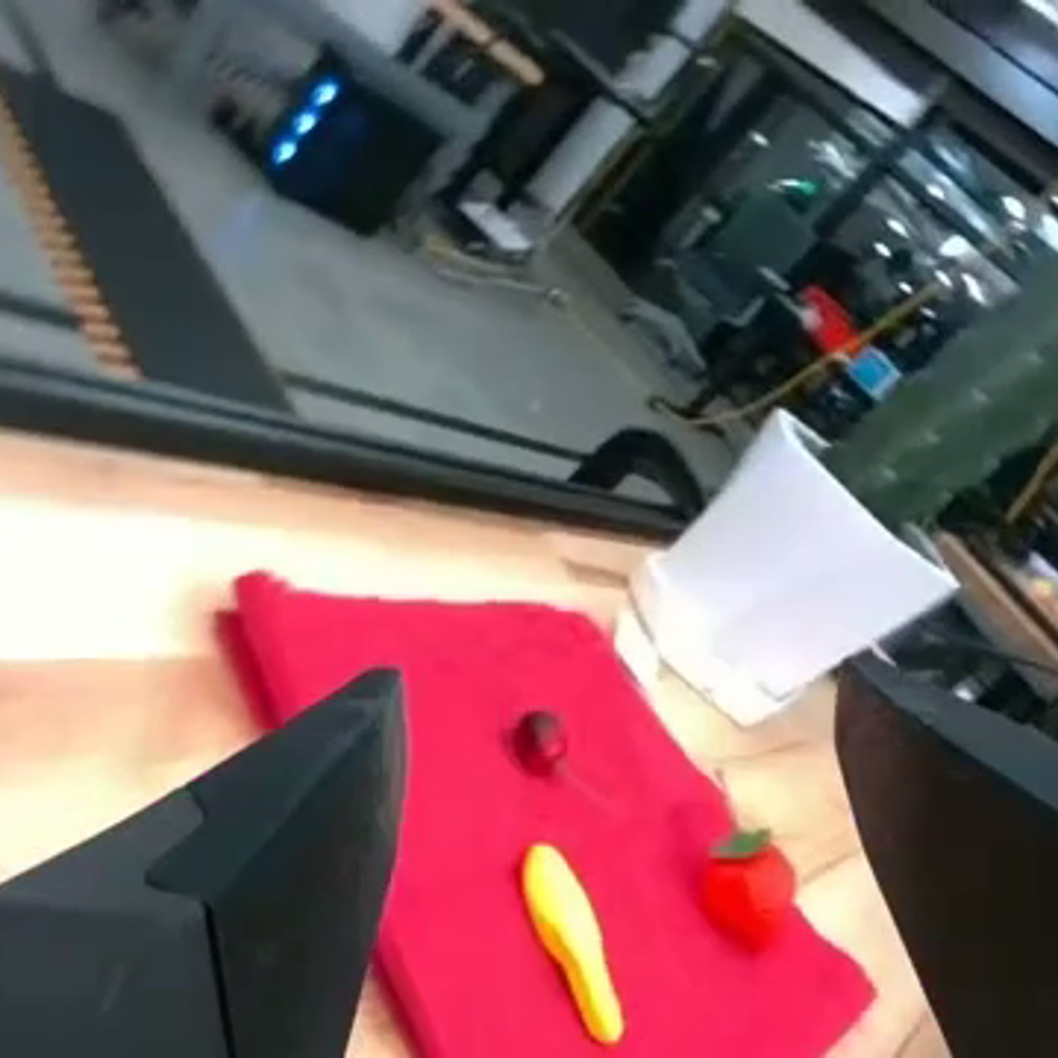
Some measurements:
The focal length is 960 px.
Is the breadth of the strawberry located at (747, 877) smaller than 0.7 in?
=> no
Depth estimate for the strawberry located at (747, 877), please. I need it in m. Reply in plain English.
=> From the lens, the strawberry located at (747, 877) is about 0.384 m away.
